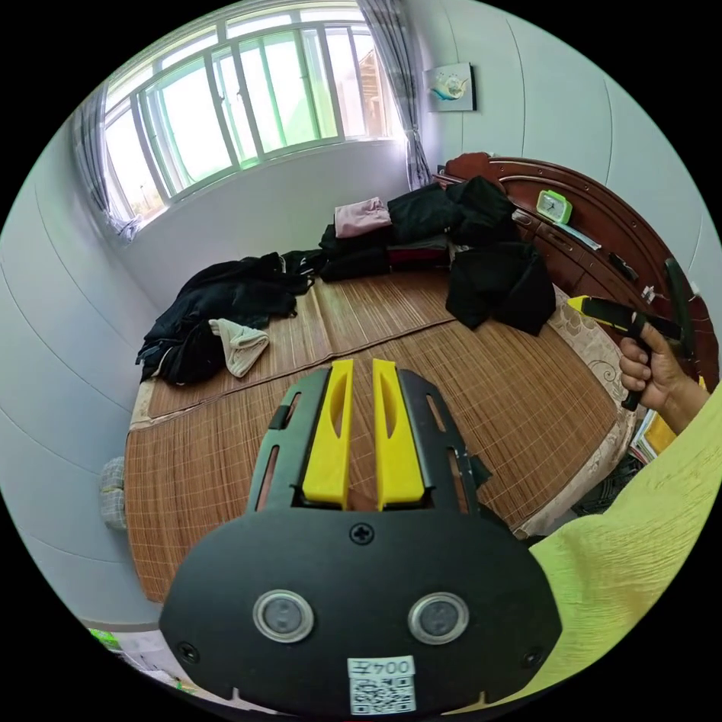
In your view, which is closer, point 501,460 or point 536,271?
point 501,460

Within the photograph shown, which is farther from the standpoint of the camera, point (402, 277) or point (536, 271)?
point (402, 277)

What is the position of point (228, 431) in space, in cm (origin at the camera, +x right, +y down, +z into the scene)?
(-43.3, 22.8, 59.9)

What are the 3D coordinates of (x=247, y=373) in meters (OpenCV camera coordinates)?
(-0.416, 0.043, 0.723)

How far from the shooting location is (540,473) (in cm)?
41.1

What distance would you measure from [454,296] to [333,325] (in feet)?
1.572

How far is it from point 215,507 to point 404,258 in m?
1.191

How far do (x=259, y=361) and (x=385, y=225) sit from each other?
76.7 cm

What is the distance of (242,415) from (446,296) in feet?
2.929

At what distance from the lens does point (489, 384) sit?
0.594 metres

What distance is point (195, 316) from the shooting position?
0.814 meters

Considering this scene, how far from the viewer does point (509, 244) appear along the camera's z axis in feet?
2.138

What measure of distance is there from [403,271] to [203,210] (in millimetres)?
1656

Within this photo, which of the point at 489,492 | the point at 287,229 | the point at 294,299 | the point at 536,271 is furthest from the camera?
the point at 287,229

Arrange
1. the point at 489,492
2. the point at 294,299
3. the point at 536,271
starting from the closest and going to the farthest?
the point at 489,492, the point at 536,271, the point at 294,299

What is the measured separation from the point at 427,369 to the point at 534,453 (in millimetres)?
415

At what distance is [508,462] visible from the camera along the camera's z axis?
452 mm

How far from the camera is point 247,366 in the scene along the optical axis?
2.348 feet

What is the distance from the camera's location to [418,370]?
0.649 metres

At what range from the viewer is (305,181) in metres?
1.337

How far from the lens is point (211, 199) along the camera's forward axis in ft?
3.771

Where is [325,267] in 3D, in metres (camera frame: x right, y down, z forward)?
(-0.166, -0.444, 0.958)

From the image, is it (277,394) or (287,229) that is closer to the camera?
(277,394)
